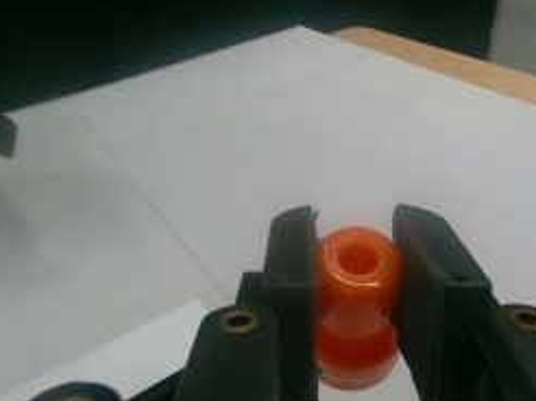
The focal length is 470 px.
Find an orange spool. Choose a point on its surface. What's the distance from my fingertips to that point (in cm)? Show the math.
Where the fingertips would meet: at (350, 255), depth ≈ 11.2 cm
Orange spool: at (360, 260), depth ≈ 9.7 cm
Forward = object depth - fingertip depth = 9.7 - 11.2 = -1.5 cm
Right of the fingertips ≈ 0.1 cm
Down from the fingertips ≈ 0.0 cm
Straight-line distance = √(forward² + right² + down²) = √((-1.5)² + 0.1² + 0.0²) = 1.5 cm
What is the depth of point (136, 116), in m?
0.423
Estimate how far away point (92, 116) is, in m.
0.431
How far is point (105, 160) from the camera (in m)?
0.367
